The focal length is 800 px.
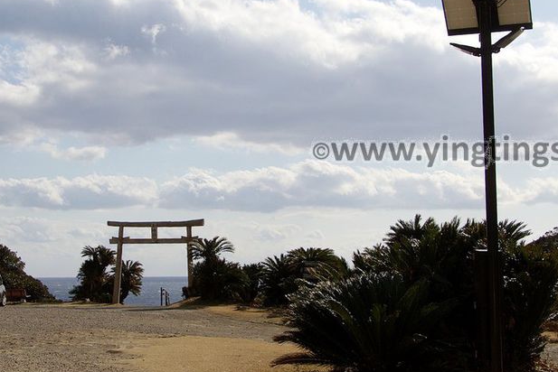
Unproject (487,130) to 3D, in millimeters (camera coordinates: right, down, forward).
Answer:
(2358, -637, 9183)

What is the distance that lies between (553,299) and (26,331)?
11616 millimetres

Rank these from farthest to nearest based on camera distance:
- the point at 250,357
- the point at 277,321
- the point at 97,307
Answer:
the point at 97,307
the point at 277,321
the point at 250,357

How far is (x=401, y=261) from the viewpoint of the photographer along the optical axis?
11.3m

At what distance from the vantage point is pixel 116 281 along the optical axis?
38656 millimetres

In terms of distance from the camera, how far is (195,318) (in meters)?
25.3

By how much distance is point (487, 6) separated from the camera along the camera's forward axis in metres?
9.53

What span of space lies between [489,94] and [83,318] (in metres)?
17.3

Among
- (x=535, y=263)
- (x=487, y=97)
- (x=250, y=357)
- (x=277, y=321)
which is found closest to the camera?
(x=487, y=97)

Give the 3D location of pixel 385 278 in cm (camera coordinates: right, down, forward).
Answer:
(138, 120, 1055)

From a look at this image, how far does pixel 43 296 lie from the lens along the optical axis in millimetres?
59468

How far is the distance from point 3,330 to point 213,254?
54.2ft

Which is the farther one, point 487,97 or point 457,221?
point 457,221

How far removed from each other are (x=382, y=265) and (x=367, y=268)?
340 mm

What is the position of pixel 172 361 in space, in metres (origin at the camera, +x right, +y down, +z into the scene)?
(-1.68, 2.76, 12.58)

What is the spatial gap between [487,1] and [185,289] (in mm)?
28288

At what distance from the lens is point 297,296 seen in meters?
10.9

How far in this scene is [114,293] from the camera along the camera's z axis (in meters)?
38.8

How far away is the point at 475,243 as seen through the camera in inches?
443

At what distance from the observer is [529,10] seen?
31.4 ft

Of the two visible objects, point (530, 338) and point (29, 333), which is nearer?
point (530, 338)

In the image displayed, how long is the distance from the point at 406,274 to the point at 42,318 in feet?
49.2

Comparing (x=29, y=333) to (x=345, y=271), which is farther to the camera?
(x=29, y=333)
